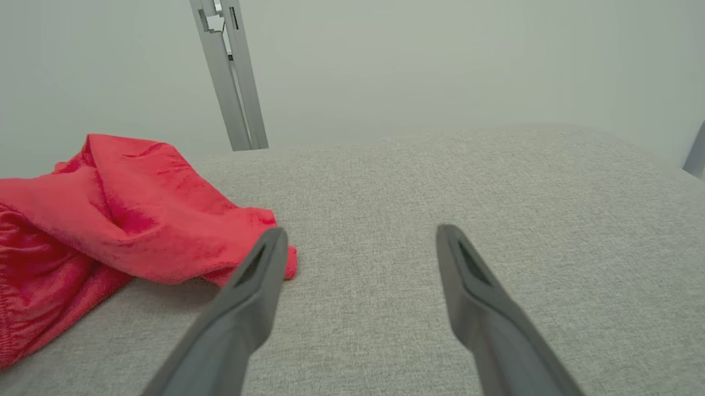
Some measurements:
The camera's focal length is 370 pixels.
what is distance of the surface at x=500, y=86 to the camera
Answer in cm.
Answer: 73.0
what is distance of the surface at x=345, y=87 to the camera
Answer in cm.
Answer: 71.4
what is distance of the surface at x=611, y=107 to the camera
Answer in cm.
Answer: 76.4
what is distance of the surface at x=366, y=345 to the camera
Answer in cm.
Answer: 20.7
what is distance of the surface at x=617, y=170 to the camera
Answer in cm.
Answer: 35.9
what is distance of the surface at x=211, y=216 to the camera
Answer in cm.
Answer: 24.9
